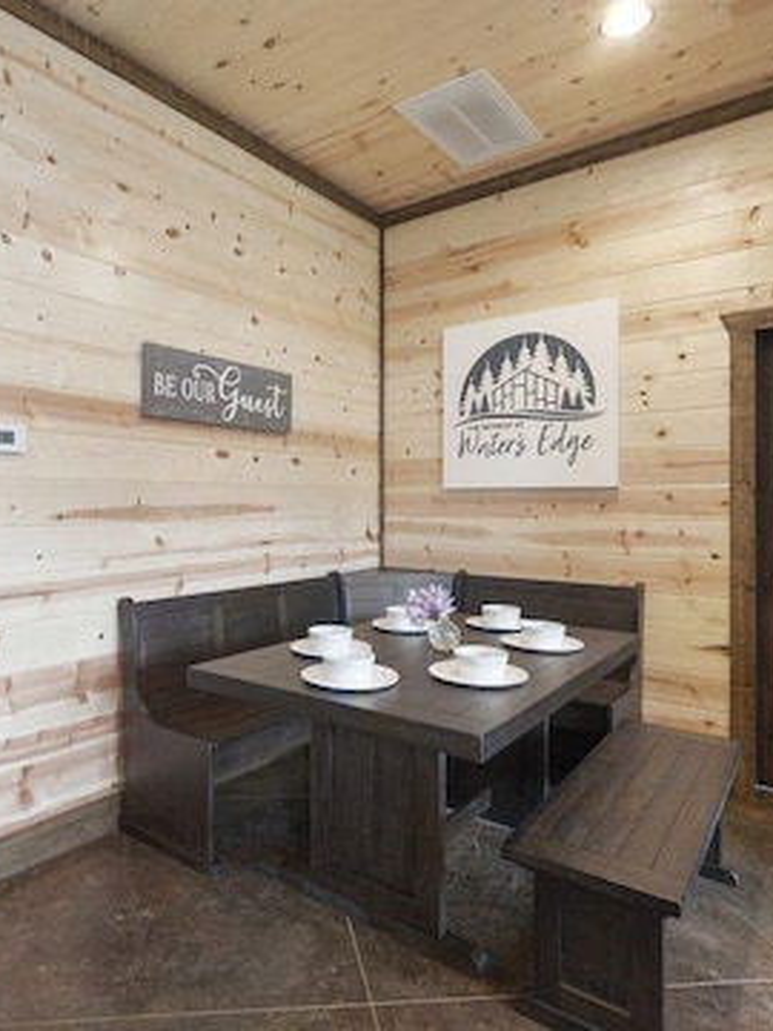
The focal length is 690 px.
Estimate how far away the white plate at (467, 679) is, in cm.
194.0
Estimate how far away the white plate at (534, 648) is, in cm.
228.7
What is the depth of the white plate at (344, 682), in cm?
191.2
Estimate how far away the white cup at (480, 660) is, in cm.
193.8
